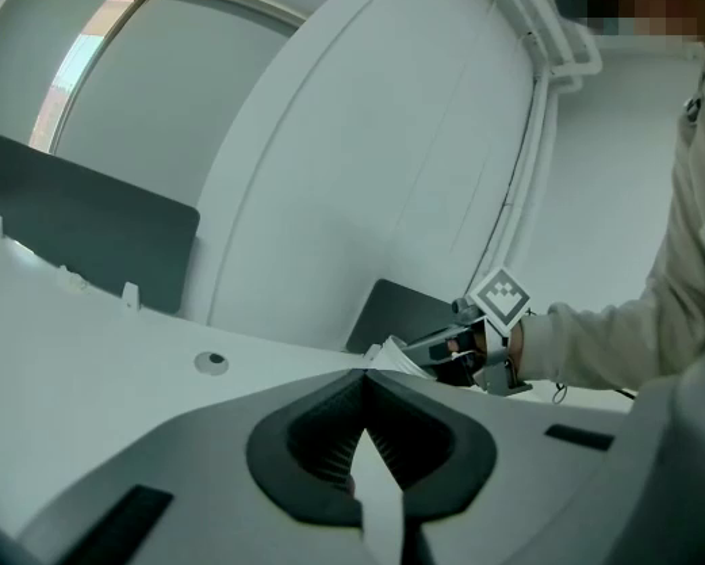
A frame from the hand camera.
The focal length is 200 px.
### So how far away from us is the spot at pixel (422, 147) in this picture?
56.4 centimeters

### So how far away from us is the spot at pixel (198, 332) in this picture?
40.1 centimeters

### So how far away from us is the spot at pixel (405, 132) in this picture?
53.1 centimeters

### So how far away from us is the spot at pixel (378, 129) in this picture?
50.3 centimeters

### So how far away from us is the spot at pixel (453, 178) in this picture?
63.1 centimeters

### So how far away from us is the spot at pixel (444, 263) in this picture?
69.9 centimeters

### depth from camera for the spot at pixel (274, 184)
45.0 centimeters

